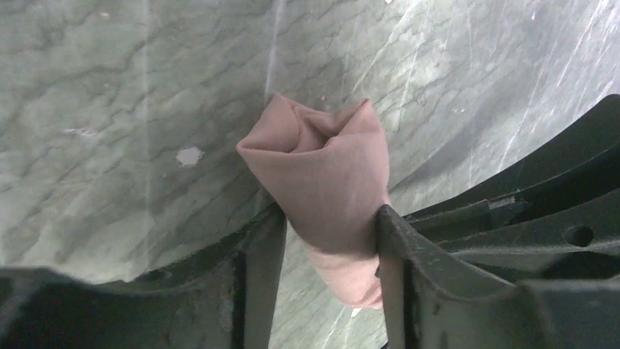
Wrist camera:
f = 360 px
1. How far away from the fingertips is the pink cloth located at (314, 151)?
about 0.040 m
